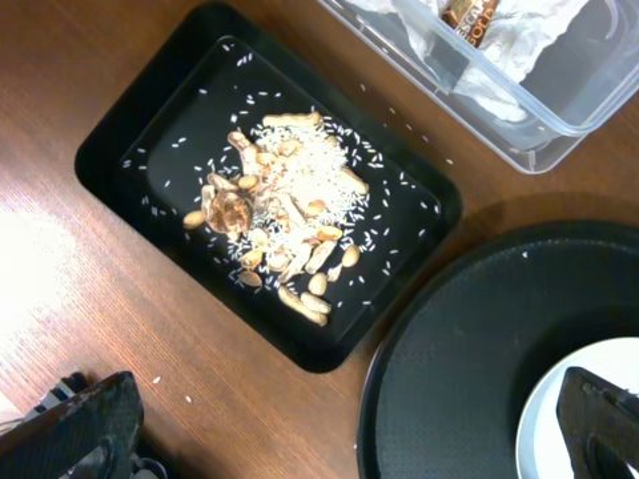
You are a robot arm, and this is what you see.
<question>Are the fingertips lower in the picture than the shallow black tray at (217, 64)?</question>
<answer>yes</answer>
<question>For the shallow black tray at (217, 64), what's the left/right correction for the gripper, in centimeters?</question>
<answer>12.1 cm to the left</answer>
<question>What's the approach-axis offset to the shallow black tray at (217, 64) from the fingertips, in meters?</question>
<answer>0.339 m</answer>
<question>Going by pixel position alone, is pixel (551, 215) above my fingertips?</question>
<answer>yes</answer>
